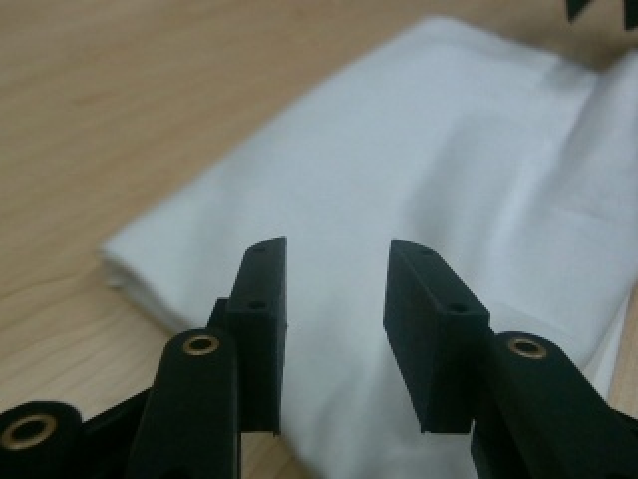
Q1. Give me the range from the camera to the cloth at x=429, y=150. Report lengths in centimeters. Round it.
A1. 24

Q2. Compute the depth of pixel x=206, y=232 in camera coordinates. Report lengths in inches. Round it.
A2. 7

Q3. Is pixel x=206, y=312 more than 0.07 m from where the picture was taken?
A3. Yes

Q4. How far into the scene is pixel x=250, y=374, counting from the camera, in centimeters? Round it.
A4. 7

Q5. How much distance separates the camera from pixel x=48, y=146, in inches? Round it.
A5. 8

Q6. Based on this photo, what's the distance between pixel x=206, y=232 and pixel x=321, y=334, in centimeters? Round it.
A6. 7

